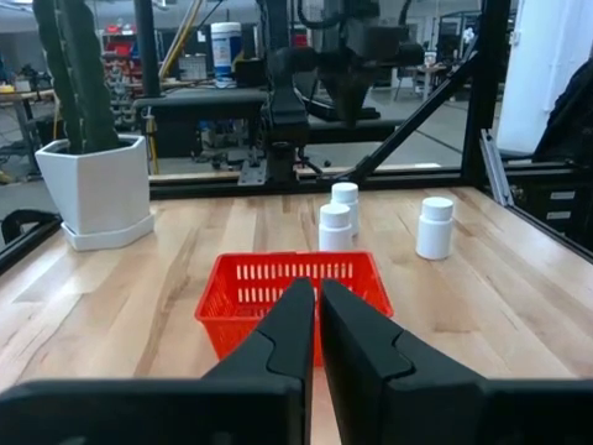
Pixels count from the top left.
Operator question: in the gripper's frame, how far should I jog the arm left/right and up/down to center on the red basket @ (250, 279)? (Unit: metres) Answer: left 0.041 metres and down 0.130 metres
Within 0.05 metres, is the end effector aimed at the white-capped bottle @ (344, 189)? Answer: no
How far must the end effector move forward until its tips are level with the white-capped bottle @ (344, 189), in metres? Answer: 0.408 metres
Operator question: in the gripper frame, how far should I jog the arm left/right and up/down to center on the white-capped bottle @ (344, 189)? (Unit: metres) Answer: right 0.071 metres and down 0.077 metres
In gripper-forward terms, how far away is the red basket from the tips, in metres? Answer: 0.259 metres
